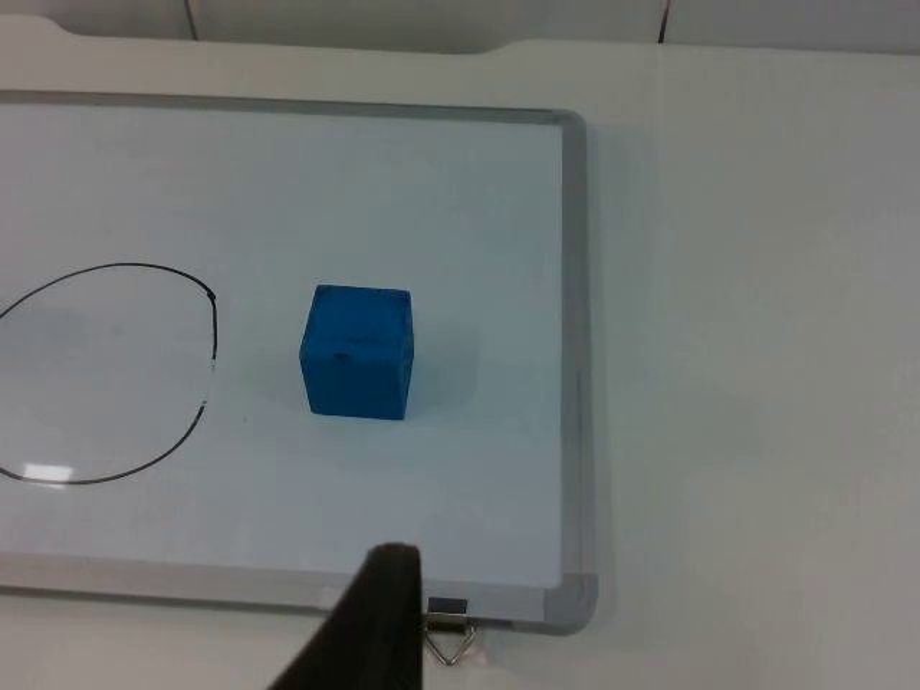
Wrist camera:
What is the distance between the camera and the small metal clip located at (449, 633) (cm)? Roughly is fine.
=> Depth: 39 cm.
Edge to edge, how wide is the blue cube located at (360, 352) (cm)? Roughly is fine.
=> Best guess: 6 cm.
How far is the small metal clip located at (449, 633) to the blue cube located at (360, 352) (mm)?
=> Best guess: 137 mm.
